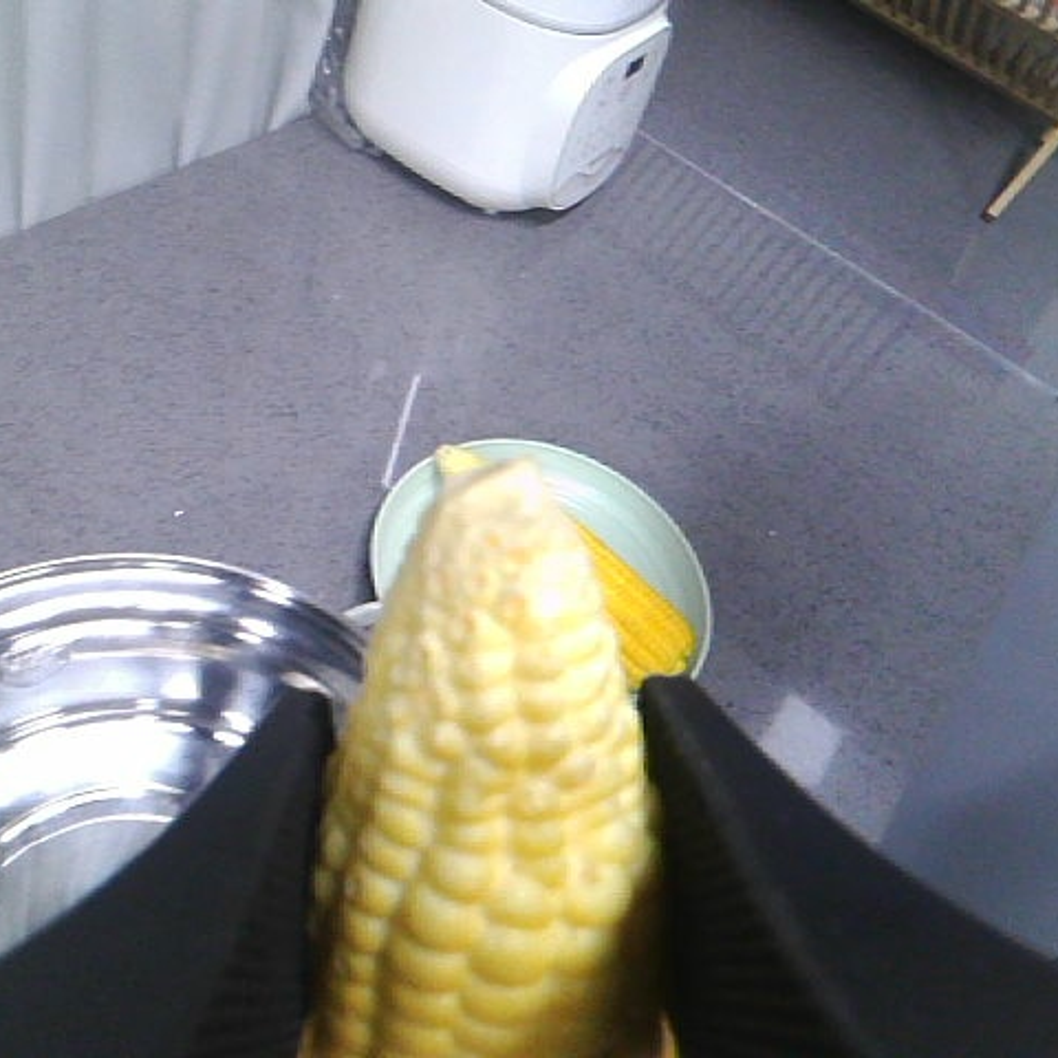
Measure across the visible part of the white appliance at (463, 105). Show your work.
Actual span ≈ 23.1 cm
Endpoints: (347, 105), (644, 105)
Span in pixels = 644 − 347 = 297 px
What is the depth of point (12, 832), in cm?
41.7
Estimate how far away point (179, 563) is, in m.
0.414
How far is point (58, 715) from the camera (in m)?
0.421
